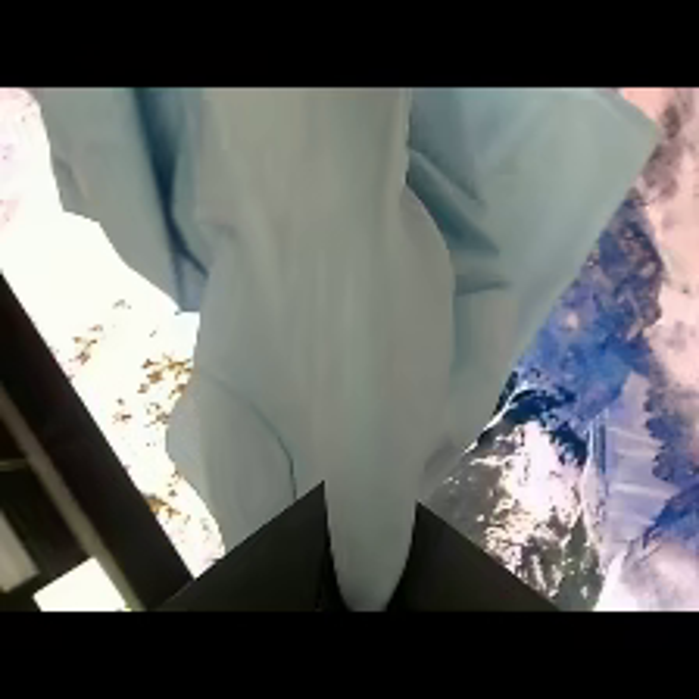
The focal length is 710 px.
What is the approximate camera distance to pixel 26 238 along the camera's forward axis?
487 millimetres

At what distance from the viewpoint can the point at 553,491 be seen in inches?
20.75

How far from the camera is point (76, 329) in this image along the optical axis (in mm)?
490

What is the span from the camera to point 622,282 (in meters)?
0.540

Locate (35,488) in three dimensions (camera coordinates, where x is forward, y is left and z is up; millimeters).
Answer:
(481, 181, -67)

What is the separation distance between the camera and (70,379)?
0.488 m

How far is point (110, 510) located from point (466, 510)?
25.1cm

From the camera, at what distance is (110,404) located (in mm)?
489

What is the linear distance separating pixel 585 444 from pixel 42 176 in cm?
43.1

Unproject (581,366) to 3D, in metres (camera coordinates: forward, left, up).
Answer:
(0.535, -0.206, 0.016)

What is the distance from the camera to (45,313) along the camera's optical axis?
0.490m

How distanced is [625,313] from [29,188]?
0.438 metres

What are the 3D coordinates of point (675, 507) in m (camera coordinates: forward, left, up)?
(0.536, -0.276, -0.089)

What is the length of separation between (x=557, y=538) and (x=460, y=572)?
43.6 cm

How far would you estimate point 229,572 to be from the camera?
11.8 cm

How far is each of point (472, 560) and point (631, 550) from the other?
0.458 meters

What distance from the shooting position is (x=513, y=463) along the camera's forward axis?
0.525 metres

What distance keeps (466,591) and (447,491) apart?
0.414 metres
